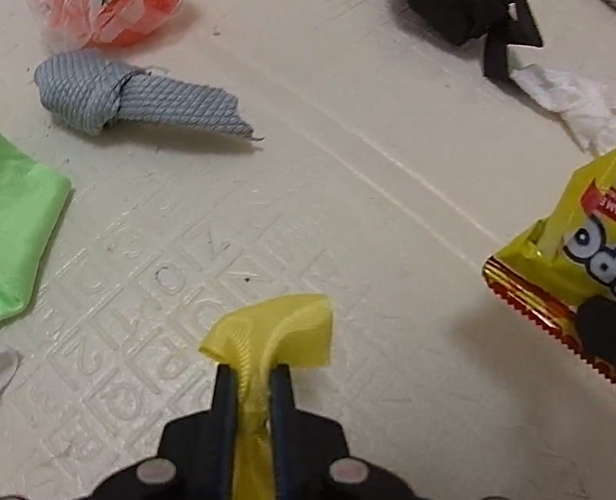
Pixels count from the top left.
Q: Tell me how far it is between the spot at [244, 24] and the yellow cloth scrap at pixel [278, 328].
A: That's roughly 22.7 centimeters.
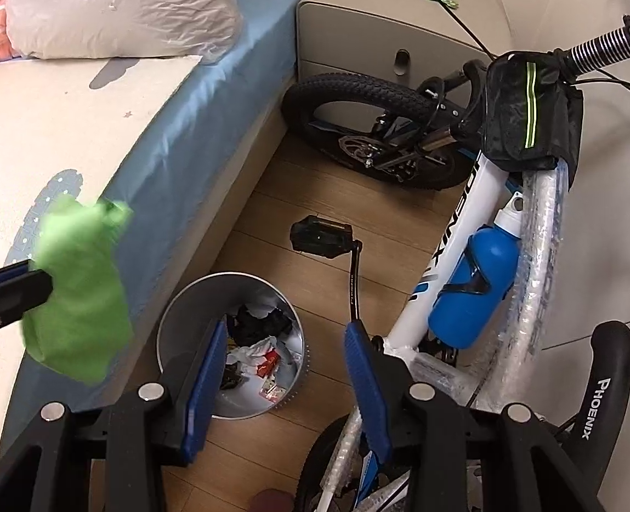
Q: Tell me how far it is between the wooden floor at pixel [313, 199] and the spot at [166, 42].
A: That's roughly 57.1 centimeters.
